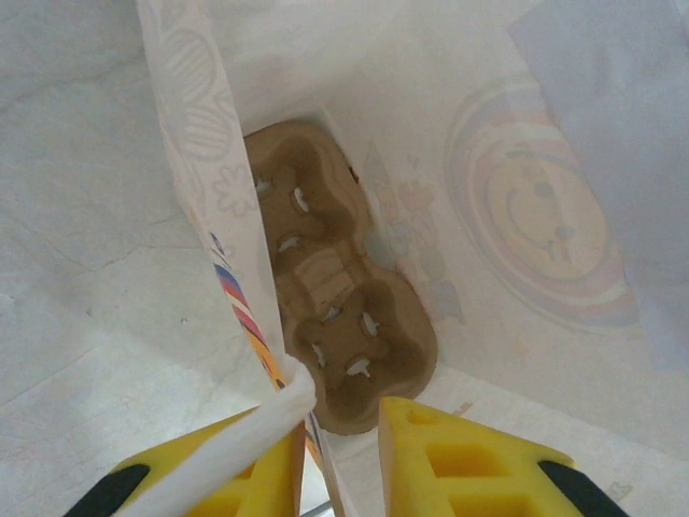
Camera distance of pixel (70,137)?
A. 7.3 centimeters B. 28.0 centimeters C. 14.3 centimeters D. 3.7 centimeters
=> B
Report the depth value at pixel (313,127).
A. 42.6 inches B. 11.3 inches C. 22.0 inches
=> B
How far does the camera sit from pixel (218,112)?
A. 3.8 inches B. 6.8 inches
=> A
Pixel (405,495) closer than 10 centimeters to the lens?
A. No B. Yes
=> B
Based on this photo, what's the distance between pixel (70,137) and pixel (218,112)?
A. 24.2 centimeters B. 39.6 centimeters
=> A
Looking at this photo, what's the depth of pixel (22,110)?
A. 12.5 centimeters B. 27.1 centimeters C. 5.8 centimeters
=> B
